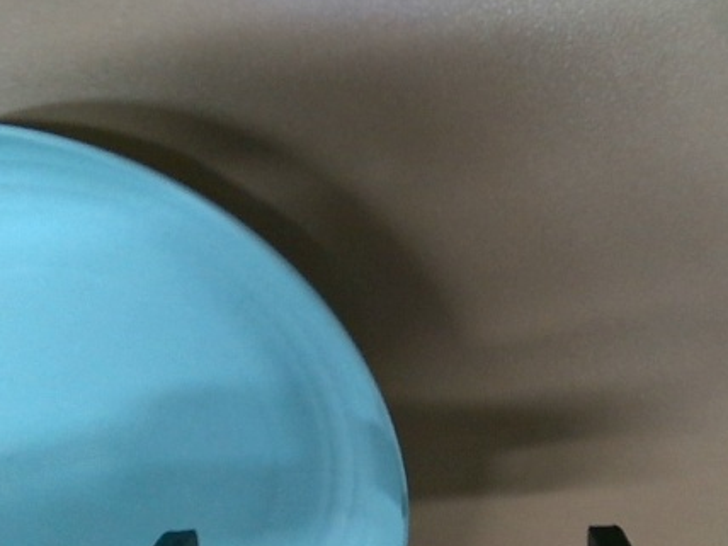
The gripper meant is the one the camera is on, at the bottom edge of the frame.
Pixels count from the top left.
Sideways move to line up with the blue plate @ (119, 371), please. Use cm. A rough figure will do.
Left 8 cm
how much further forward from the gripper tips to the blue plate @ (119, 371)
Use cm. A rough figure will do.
3 cm
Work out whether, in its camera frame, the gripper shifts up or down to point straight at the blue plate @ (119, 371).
Up
